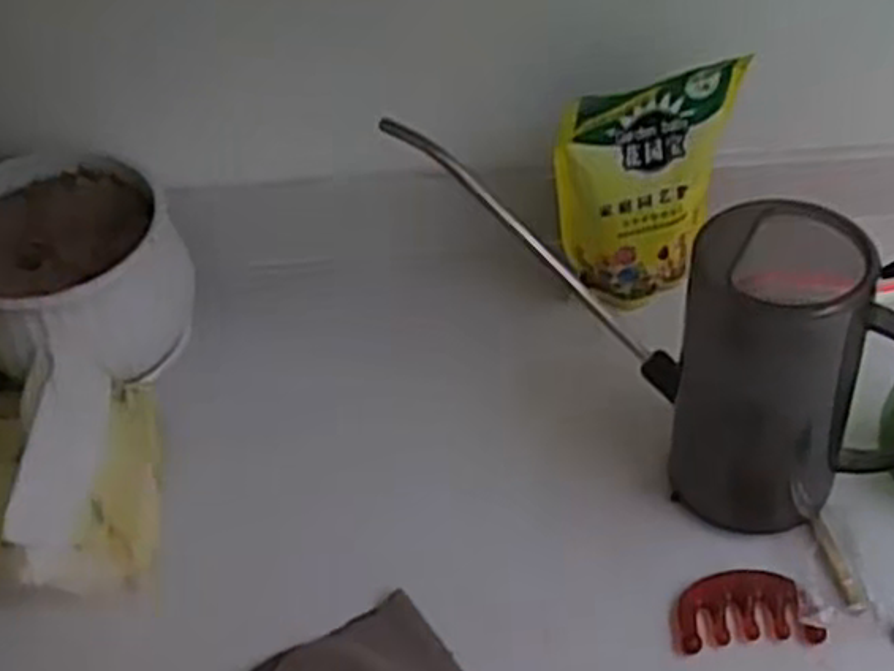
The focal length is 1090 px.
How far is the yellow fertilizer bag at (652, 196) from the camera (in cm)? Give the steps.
Edges: (698, 66), (628, 307)
Physical size ≈ 15.7 cm
Size in the image = √((698 - 628)² + (307 - 66)²) = 251 px
Depth = focal length × physical size / size in the image = 1090 × 15.7 / 251 = 68.2 cm
